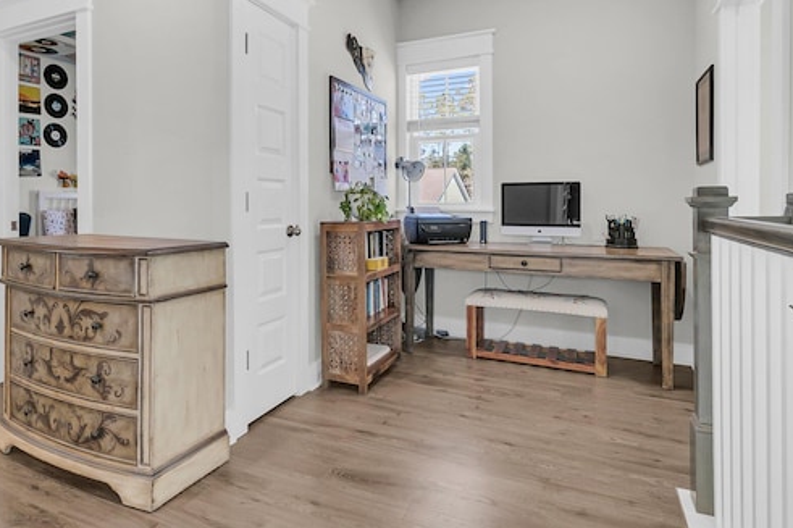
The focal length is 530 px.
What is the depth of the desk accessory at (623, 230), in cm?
360.9
